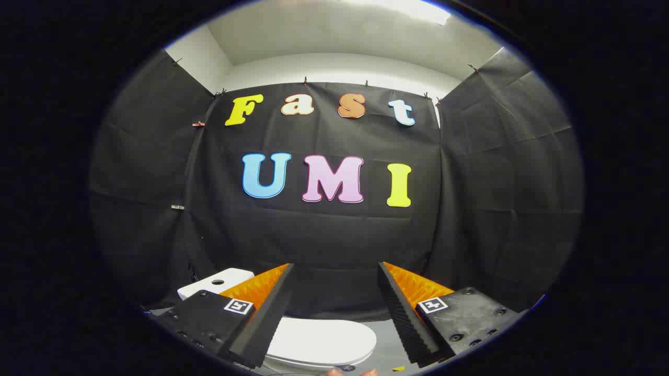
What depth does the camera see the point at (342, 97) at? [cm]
105.1cm.

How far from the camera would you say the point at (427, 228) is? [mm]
953mm.

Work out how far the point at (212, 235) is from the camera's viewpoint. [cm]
90.2cm.

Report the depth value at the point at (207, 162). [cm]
93.9cm.

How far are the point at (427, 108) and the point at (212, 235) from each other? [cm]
197.7cm.

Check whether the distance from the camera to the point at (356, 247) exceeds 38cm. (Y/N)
Y.

